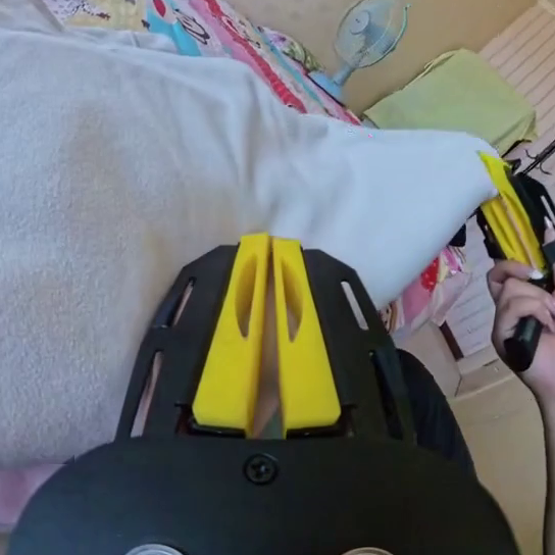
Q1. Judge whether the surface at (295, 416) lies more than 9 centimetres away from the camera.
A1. No.

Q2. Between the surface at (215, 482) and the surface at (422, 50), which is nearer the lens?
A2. the surface at (215, 482)

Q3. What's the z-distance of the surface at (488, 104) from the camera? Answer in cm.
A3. It's roughly 155 centimetres from the lens.

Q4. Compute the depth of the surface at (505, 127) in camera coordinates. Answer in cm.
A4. Looks like 150 centimetres.

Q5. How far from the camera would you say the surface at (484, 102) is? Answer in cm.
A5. Close to 156 centimetres.

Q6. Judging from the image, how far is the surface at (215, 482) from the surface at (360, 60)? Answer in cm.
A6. Straight line: 165 centimetres.

